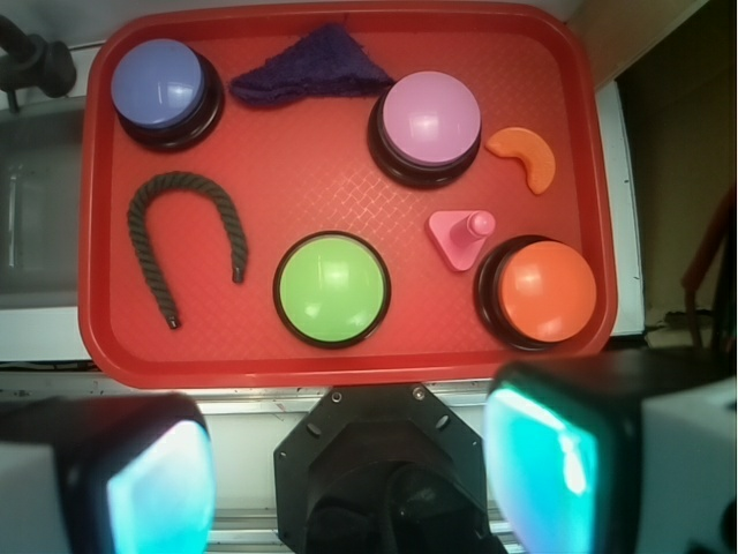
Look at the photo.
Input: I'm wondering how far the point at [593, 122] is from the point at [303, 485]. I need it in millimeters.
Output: ~350 mm
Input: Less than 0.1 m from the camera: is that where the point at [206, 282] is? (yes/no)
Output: no
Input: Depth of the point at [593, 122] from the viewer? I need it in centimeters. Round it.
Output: ~29 cm
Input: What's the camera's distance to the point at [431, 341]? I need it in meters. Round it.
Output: ~0.28 m
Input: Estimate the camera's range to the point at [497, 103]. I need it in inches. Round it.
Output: ~12 in
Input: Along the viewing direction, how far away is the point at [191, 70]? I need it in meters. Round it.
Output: ~0.26 m
